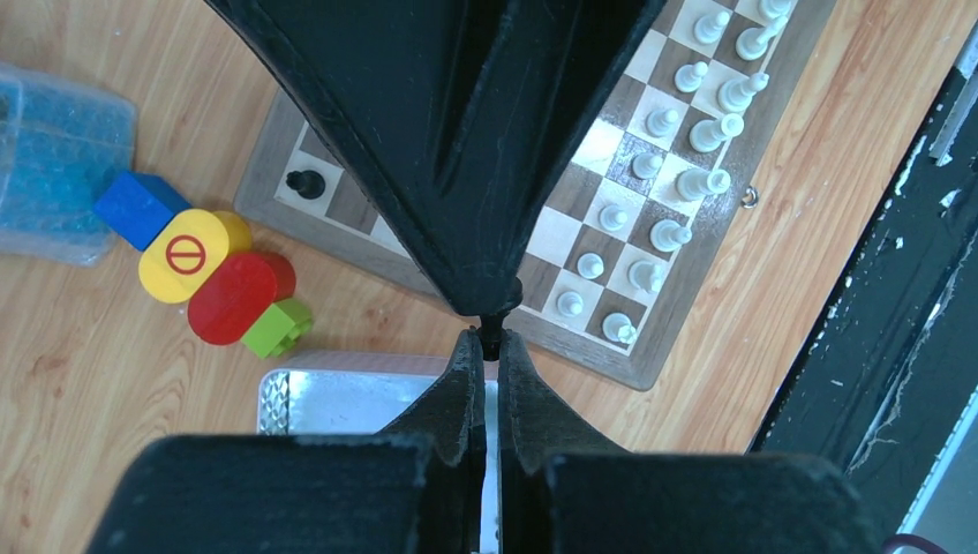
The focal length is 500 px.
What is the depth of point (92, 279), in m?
0.33
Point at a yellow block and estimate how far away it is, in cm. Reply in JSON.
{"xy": [202, 237], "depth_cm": 29.8}
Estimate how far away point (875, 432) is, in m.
0.35
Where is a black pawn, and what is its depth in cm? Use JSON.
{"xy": [303, 181], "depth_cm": 29.1}
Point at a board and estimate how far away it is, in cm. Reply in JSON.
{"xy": [335, 219], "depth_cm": 30.5}
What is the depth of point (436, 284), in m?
0.10
